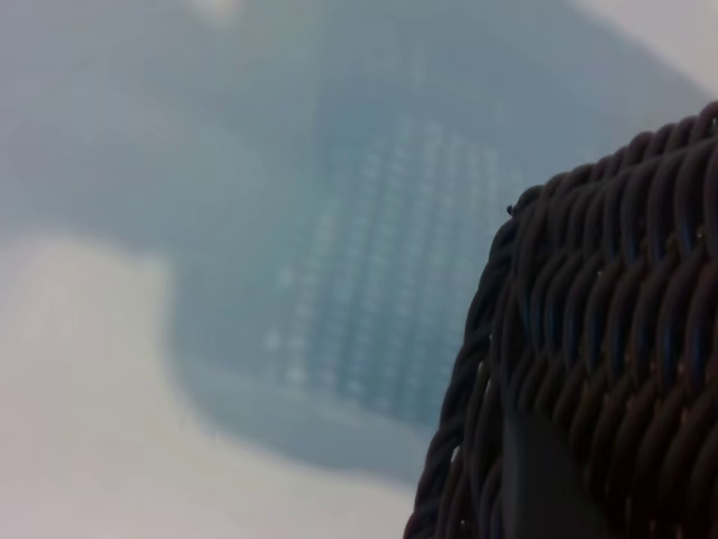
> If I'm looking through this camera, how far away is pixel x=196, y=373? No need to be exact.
Pixel x=196, y=373 sits about 180 millimetres away.
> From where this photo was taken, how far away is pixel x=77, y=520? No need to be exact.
It's 165 millimetres away.
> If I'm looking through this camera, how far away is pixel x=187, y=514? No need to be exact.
The camera is 177 millimetres from pixel x=187, y=514.
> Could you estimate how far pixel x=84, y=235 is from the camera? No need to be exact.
I'd estimate 169 millimetres.
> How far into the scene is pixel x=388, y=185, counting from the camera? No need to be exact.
About 207 millimetres from the camera.
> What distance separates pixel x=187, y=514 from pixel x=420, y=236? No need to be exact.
Straight line: 118 millimetres.
